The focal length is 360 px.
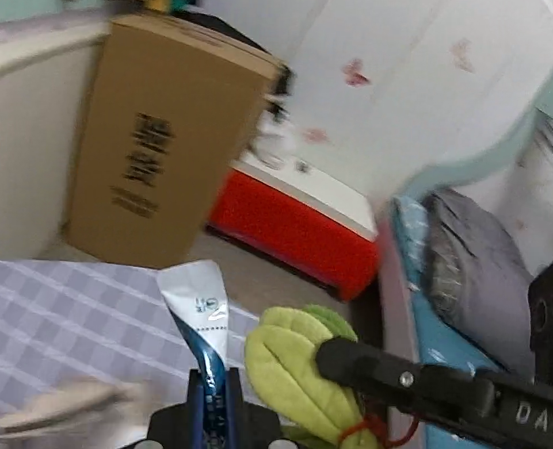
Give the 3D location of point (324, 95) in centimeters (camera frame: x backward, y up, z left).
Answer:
(-149.4, 57.7, -22.7)

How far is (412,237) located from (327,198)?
431 millimetres

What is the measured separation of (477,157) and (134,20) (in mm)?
1552

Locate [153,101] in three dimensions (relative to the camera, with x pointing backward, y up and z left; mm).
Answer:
(-838, 329, 298)

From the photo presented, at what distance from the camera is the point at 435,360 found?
3.377ft

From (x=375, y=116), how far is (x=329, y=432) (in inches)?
61.98

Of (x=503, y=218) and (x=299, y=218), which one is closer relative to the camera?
(x=299, y=218)

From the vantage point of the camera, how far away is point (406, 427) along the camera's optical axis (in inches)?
34.50

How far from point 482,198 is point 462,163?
0.241 meters

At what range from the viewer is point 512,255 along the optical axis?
4.863 ft

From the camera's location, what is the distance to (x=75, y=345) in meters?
0.265

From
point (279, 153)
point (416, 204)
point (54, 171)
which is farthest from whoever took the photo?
point (416, 204)

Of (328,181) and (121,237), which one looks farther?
(328,181)

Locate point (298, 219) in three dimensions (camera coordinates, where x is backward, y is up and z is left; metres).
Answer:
(-1.448, 0.022, -0.090)

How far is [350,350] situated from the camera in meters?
0.129

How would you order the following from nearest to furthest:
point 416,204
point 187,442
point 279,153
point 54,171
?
point 187,442, point 54,171, point 279,153, point 416,204

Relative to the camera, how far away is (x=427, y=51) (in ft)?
4.310

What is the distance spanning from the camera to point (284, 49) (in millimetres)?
1388

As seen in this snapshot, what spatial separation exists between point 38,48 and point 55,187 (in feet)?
1.653

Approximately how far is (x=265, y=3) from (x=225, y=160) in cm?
83.6

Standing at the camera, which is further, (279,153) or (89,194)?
(279,153)

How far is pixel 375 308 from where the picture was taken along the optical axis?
1801 millimetres

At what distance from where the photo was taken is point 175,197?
1.014 meters
